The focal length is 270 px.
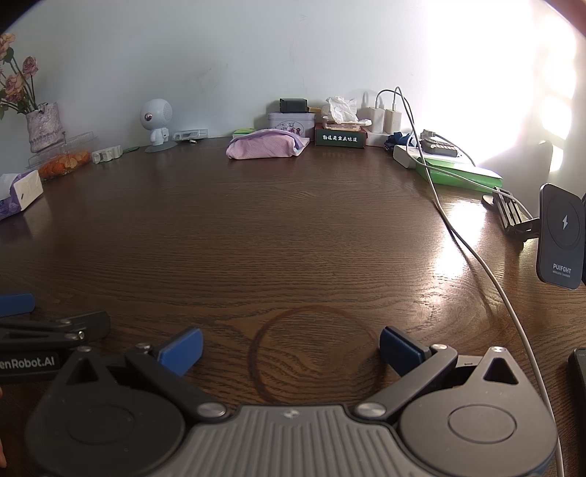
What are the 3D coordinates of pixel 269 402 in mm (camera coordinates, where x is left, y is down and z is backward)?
(12, 72, -129)

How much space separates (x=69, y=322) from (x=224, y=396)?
0.098m

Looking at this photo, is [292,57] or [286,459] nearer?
[286,459]

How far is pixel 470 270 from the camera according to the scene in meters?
0.212

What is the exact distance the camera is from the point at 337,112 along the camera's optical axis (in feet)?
1.628

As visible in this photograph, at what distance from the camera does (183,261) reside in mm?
222

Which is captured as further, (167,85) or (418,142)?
(167,85)

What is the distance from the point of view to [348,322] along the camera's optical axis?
17.2 centimetres

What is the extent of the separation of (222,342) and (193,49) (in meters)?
0.713

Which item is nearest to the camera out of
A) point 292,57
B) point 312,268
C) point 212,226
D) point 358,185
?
point 312,268

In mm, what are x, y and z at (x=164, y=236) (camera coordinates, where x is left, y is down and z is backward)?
(130, -27, -254)

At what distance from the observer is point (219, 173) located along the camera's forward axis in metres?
0.398

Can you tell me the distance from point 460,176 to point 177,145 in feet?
2.047

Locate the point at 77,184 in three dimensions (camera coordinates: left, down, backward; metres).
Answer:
(0.468, -0.172, -0.434)

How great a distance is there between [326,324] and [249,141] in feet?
1.283

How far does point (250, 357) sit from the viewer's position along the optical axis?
0.150 meters

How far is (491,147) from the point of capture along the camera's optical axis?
0.552 metres

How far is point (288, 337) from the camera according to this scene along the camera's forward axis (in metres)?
0.163

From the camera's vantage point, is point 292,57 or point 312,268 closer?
point 312,268

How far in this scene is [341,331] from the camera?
16.6cm

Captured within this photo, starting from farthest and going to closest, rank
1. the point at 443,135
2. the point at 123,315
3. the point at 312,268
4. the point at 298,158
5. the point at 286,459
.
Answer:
the point at 443,135
the point at 298,158
the point at 312,268
the point at 123,315
the point at 286,459

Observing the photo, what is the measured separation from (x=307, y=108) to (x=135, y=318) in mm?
551

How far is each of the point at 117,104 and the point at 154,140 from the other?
25.0 centimetres
